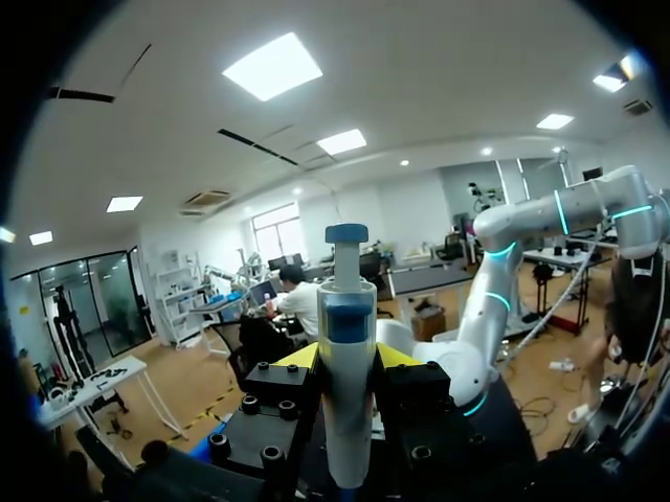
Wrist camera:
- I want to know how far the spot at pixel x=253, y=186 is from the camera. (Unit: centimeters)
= 380.3
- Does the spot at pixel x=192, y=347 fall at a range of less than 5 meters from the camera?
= yes
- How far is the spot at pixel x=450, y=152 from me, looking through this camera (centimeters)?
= 356.2
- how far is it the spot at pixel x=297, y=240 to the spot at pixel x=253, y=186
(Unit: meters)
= 2.158
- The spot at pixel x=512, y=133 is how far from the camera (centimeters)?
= 267.8
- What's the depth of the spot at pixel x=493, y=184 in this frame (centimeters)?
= 442.9
